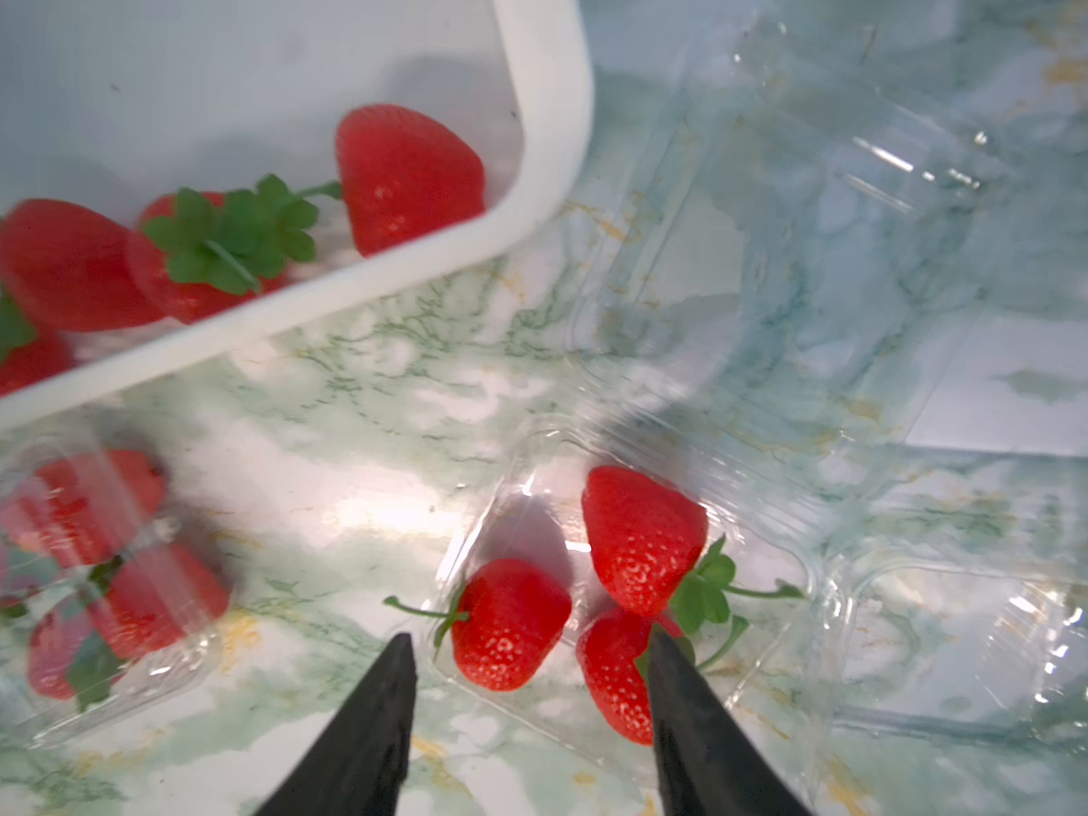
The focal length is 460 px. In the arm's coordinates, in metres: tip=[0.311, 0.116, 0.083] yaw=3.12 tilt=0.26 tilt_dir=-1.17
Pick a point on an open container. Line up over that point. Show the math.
Open container: at (528, 518)
Where the gripper would land: (536, 503)
Gap right in the picture ≈ -0.003 m
Gap up in the picture ≈ -0.006 m
Picture right, in the arm's axes = (cos(yaw), sin(yaw)) = (cos(3.12), sin(3.12)) = (-1.000, 0.022)
Picture up, in the arm's axes = (-sin(yaw), cos(yaw)) = (-0.022, -1.000)
Move = gap right × picture right + gap up × picture up = -0.003 × (-1.000, 0.022) + (-0.006) × (-0.022, -1.000) = (0.003, 0.006) m
Target = tip + move = (0.311, 0.116) + (0.003, 0.006) = (0.314, 0.122) m
Distance to move = √(0.003² + 0.006²) = 0.007 m
Lined up before moving (within 0.02 m)? 0.007 < 0.02, so yes
